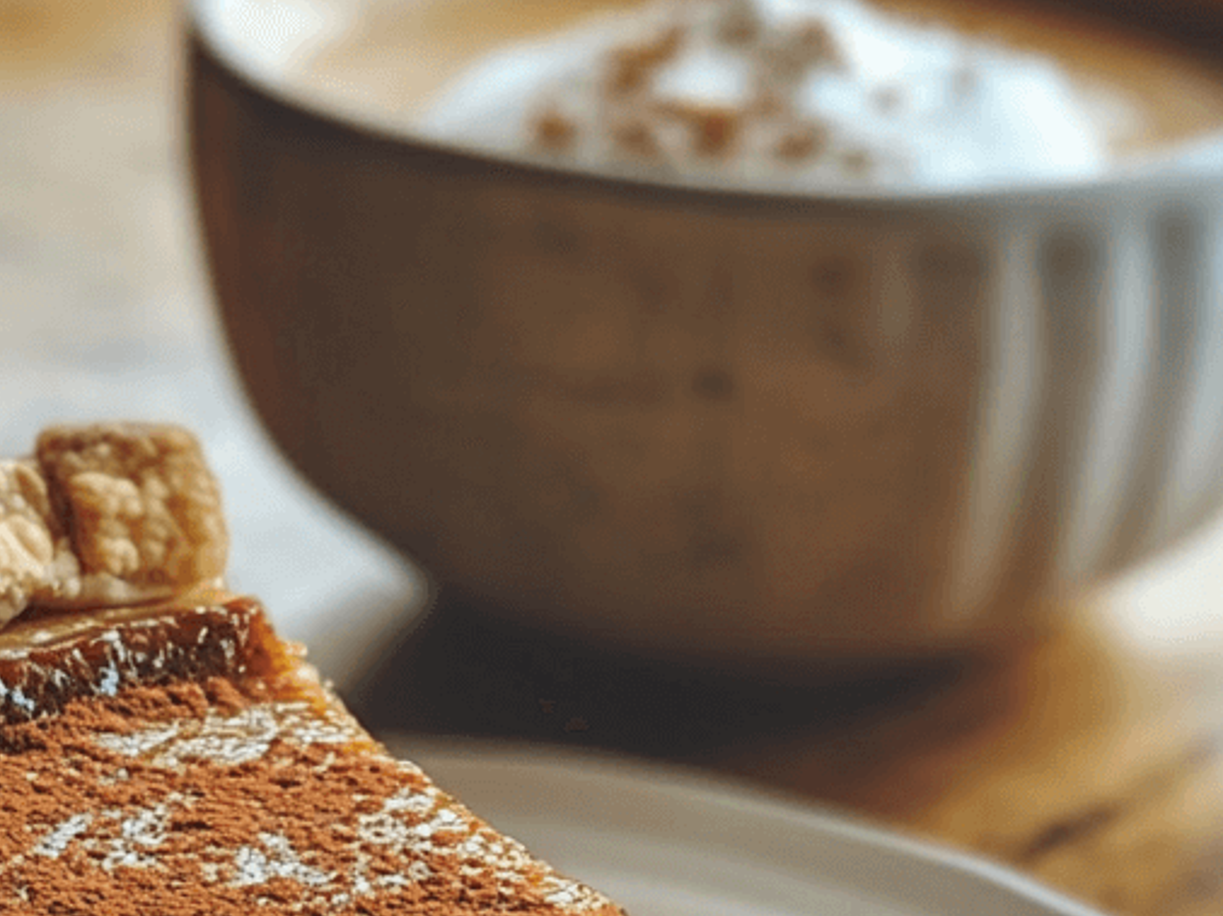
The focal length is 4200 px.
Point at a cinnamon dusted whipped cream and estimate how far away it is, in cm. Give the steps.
Pixel: (779, 93)
Edges: (455, 83), (1117, 107)
Apparent size = √((1117 − 455)² + (107 − 83)²) = 662 px
Actual size ≈ 5.5 cm
Distance = focal length × actual size ÷ apparent size = 4200 × 5.5 ÷ 662 = 34.9 cm
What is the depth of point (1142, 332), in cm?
33.5
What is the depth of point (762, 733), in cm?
36.6
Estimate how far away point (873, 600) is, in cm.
34.6
